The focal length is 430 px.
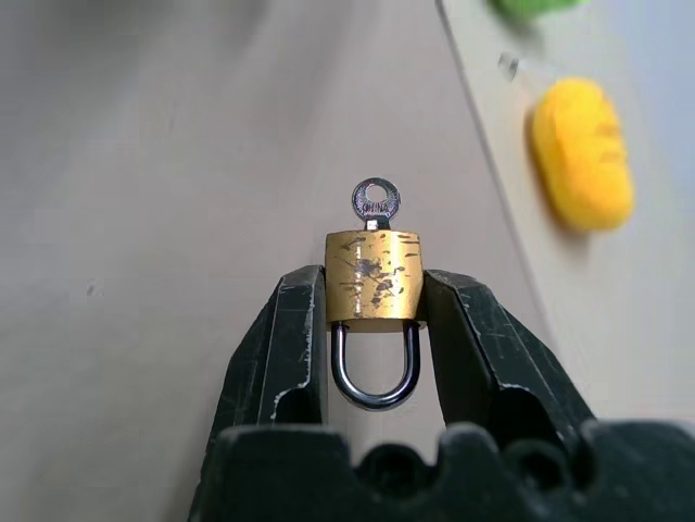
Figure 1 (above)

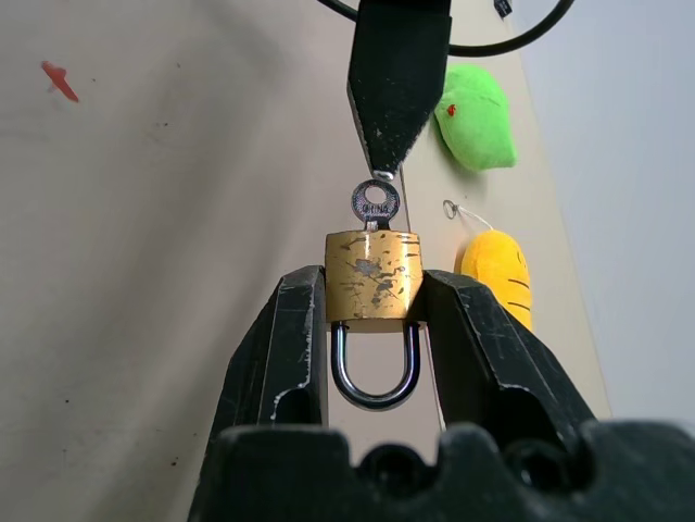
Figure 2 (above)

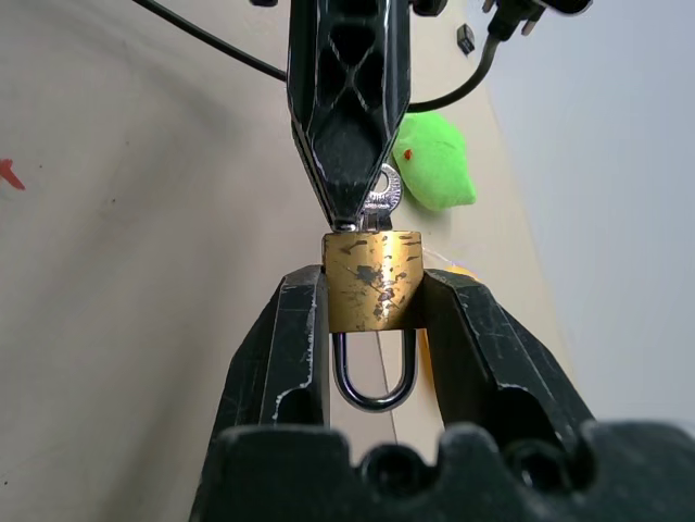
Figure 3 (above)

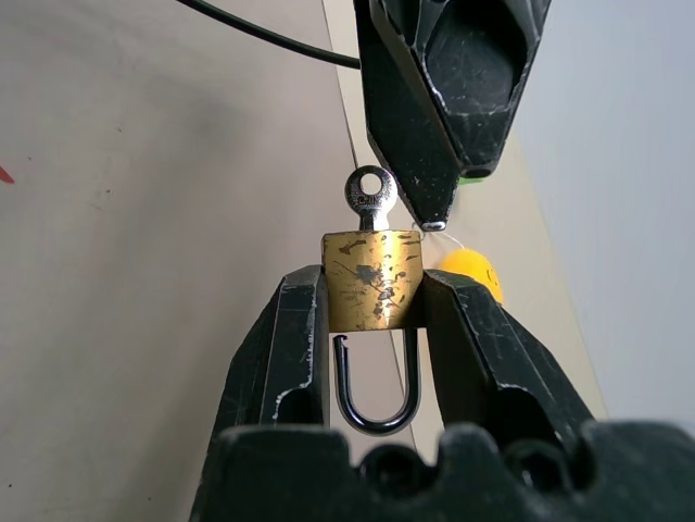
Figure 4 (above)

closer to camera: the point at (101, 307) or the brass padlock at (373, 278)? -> brass padlock at (373, 278)
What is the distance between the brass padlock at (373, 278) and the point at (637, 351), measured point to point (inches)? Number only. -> 20.1
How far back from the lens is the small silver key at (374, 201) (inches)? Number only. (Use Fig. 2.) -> 4.8
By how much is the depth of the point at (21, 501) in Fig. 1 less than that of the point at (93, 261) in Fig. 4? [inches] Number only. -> 2.8
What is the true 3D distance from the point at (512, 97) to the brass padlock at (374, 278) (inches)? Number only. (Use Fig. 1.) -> 8.6
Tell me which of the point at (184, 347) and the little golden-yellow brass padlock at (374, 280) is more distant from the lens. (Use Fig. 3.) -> point at (184, 347)
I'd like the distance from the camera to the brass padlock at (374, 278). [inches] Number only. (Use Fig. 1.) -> 3.8
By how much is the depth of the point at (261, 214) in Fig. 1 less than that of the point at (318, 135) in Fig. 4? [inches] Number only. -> 5.6
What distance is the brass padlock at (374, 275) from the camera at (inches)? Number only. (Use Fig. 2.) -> 3.9
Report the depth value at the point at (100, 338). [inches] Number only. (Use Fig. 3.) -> 6.3
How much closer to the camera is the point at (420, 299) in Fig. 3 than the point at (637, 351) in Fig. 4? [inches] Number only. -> 14.8
